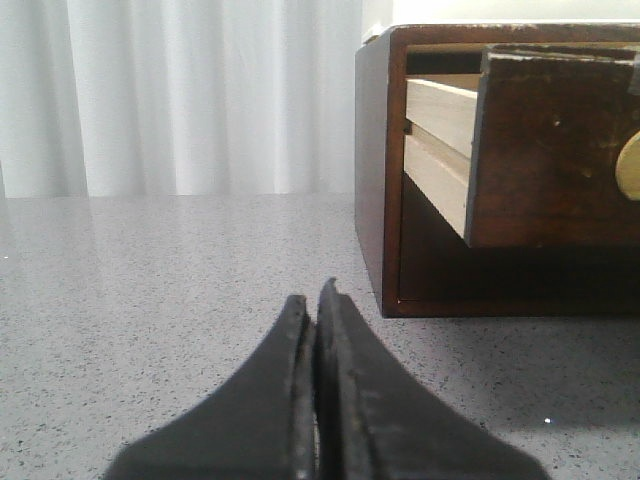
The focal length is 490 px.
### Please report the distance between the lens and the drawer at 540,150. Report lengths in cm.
Around 19.4 cm.

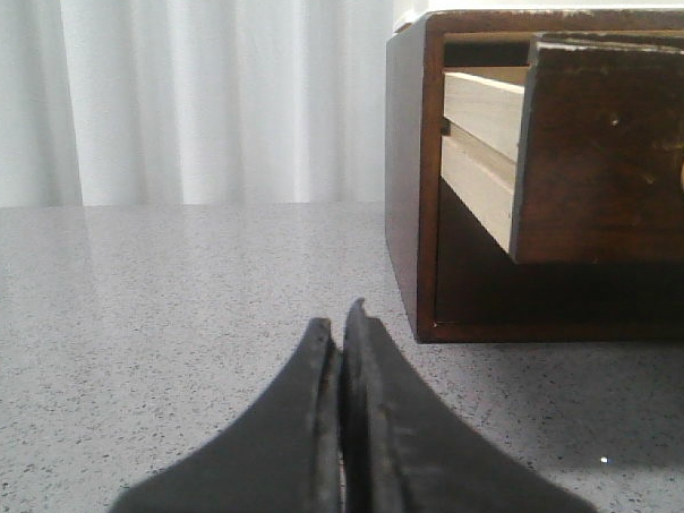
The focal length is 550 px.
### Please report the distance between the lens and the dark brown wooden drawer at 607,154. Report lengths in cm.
Around 19.0 cm.

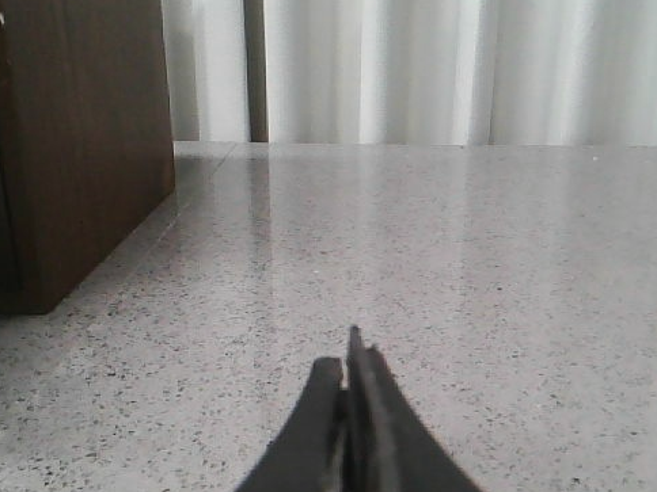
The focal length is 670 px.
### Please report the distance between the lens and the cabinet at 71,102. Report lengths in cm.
Around 39.6 cm.

